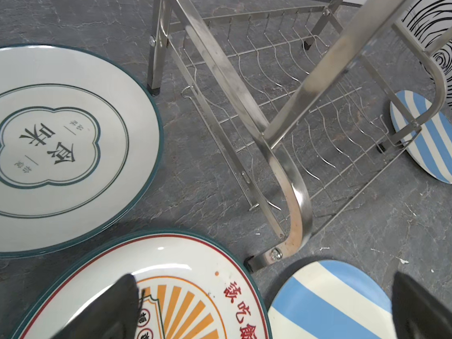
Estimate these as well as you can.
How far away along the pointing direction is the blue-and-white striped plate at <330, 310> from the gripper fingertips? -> 0.127 m.
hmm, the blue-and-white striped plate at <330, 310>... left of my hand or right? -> Right.
